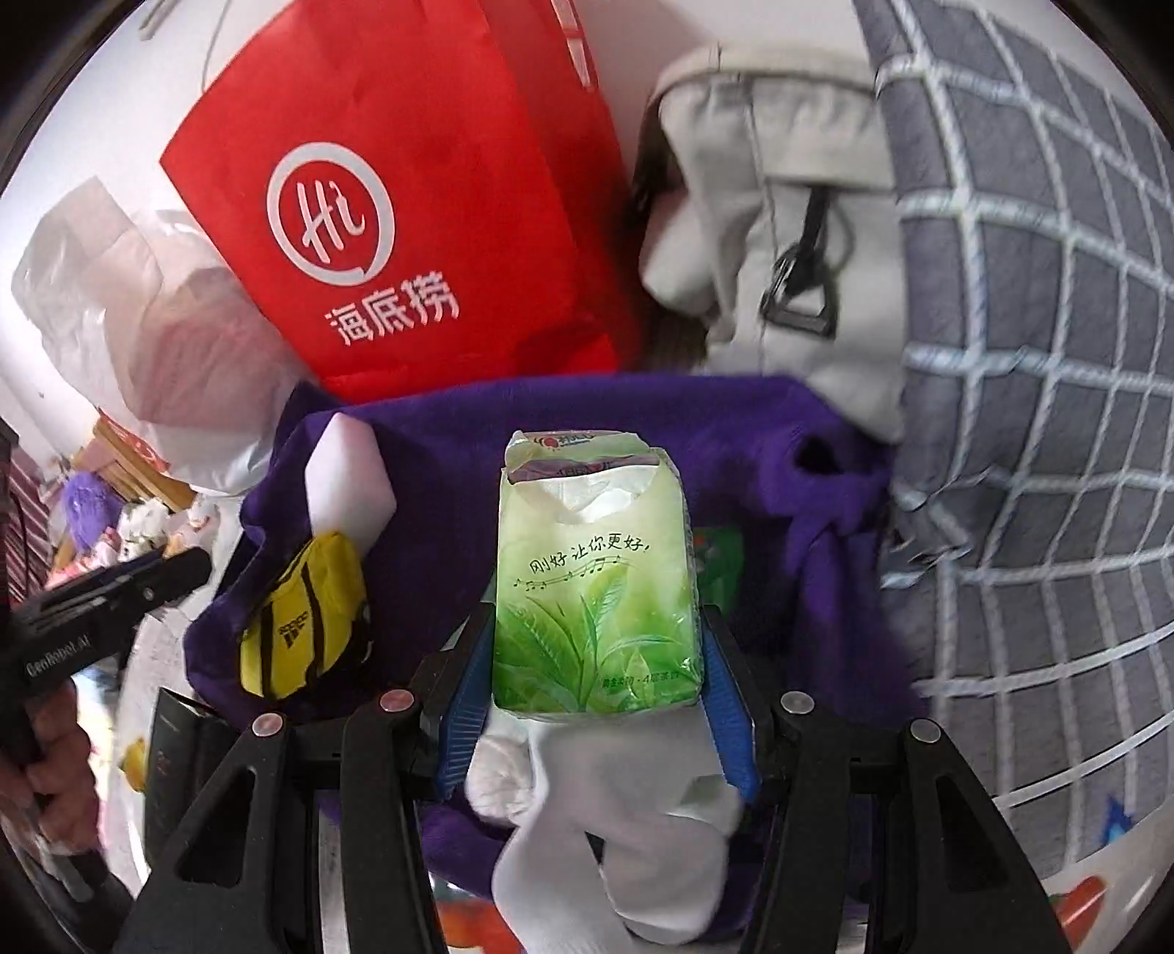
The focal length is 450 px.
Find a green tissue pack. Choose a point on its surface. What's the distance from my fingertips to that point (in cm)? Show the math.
Where the fingertips would meet: at (599, 624), depth ≈ 12.9 cm
Green tissue pack: at (595, 588), depth ≈ 10.8 cm
Ahead = object depth - fingertip depth = 10.8 - 12.9 = -2.1 cm
Right of the fingertips ≈ -0.1 cm
Down from the fingertips ≈ -1.5 cm
Distance = √(ahead² + right² + down²) = √((-2.1)² + (-0.1)² + (-1.5)²) = 2.6 cm
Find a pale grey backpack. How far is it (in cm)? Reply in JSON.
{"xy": [778, 221], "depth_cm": 14.4}
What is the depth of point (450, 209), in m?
0.16
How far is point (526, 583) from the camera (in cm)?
11.0
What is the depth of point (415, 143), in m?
0.13
